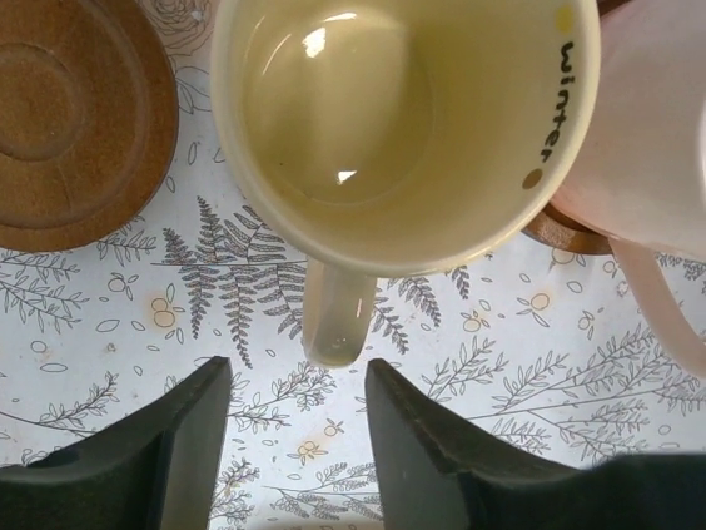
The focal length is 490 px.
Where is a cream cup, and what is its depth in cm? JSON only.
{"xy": [406, 125], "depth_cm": 18.8}
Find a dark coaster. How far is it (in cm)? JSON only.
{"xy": [30, 113], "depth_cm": 17.9}
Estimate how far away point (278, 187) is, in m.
0.194
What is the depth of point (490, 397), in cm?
23.7
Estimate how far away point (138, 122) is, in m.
0.180
